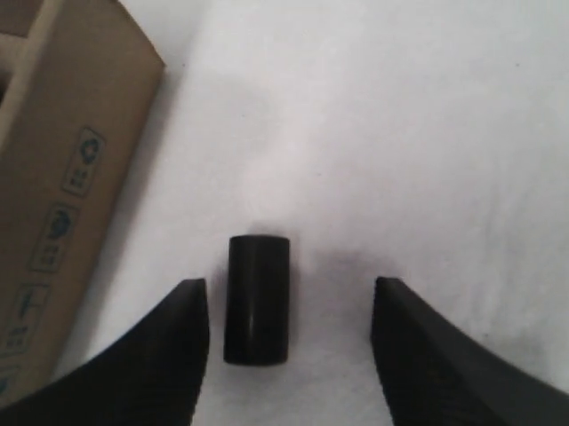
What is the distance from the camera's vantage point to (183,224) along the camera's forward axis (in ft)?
0.466

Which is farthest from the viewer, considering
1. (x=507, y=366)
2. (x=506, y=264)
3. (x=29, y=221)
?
(x=506, y=264)

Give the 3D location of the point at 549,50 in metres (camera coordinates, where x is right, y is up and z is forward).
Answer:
(0.082, 0.045, 0.137)

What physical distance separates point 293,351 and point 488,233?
67 mm

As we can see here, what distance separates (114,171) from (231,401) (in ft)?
0.256

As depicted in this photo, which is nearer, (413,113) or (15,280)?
(15,280)

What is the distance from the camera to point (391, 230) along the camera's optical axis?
0.133 metres

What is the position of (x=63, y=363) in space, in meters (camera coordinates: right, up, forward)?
(-0.069, -0.053, 0.138)

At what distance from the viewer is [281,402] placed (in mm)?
127

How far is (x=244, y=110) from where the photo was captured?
0.147 meters

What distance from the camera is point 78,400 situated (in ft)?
0.213

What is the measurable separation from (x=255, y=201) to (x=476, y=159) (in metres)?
0.069

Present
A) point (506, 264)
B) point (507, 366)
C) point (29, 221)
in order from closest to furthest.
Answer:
point (507, 366)
point (29, 221)
point (506, 264)

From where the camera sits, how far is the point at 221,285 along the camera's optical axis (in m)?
0.136

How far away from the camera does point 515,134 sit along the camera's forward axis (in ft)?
0.438

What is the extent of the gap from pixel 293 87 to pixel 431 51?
45 millimetres

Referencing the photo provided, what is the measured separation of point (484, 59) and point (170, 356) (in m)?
0.125

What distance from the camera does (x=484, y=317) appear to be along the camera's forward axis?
12.5 centimetres

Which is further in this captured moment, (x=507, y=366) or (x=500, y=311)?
(x=500, y=311)

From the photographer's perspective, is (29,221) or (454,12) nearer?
(29,221)

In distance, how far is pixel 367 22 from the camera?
0.147 meters

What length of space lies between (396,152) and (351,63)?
1.32 inches

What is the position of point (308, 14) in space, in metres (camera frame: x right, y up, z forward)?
(0.008, 0.061, 0.150)
